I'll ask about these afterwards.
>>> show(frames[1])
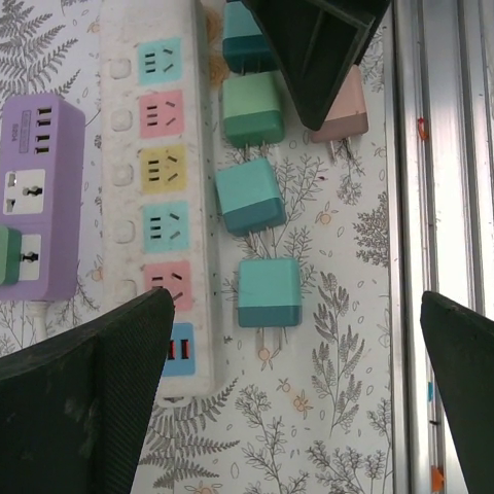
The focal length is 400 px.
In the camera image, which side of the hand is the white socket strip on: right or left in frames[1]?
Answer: left
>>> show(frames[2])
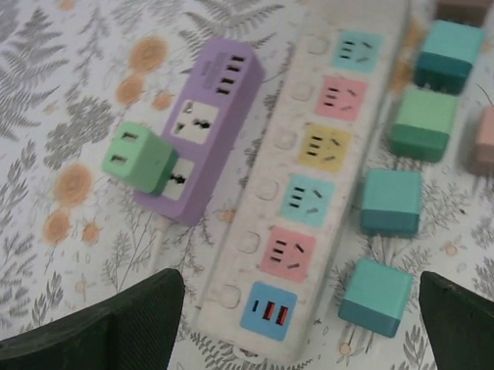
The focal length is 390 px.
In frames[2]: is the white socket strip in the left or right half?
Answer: right
